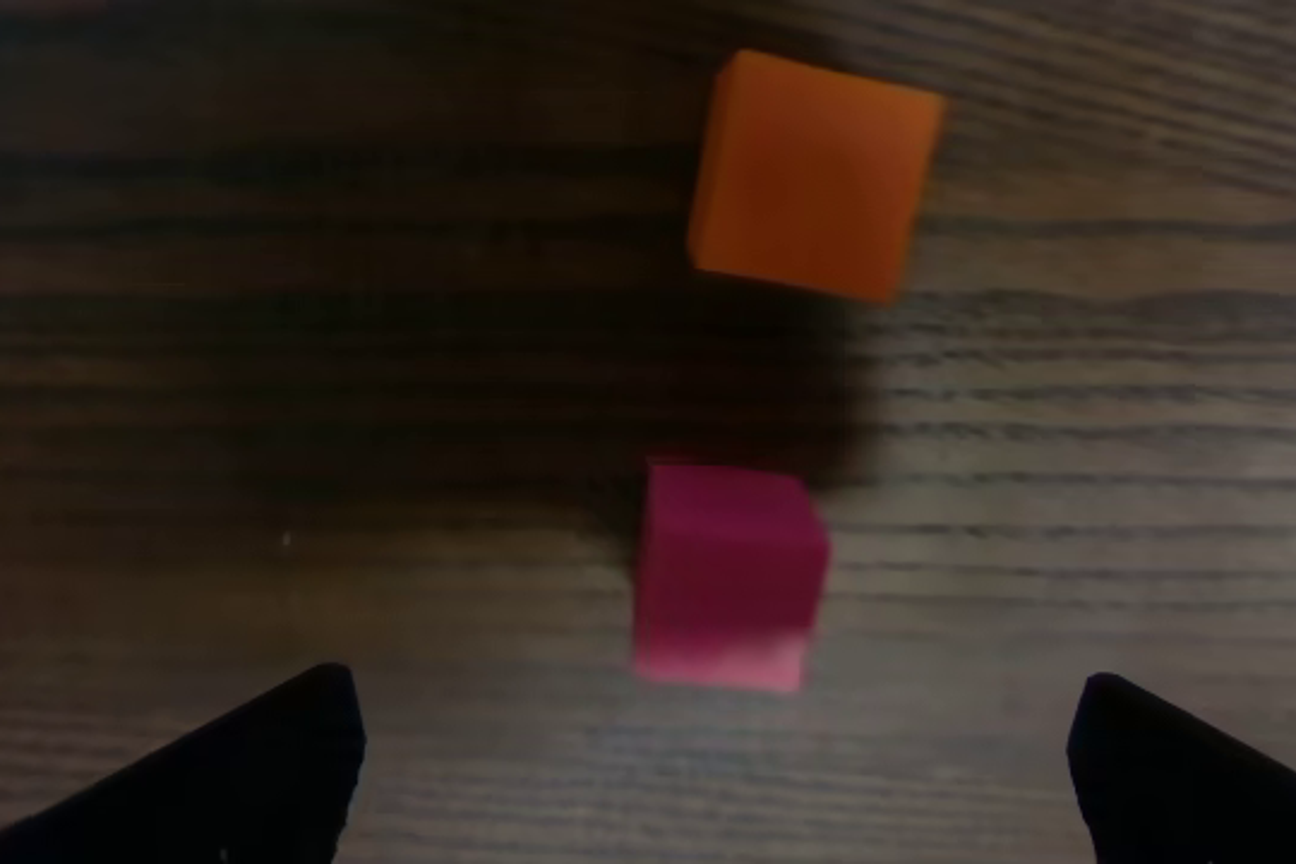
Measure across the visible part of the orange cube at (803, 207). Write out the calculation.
Physical size ≈ 2.4 cm
Opposite edges: (787, 281), (835, 73)
Size in pixels = sqrt((835 - 787)^2 + (281 - 73)^2) = 213 px
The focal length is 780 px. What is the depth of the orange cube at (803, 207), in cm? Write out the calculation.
Distance = focal length * physical size / size in pixels = 780 * 2.4 / 213 = 8.8 cm
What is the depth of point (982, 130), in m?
0.119
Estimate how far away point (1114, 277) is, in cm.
12.8
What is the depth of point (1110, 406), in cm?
13.6
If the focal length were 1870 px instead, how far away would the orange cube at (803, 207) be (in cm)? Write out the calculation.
Distance = focal length * physical size / size in pixels = 1870 * 2.4 / 213 = 21.1 cm
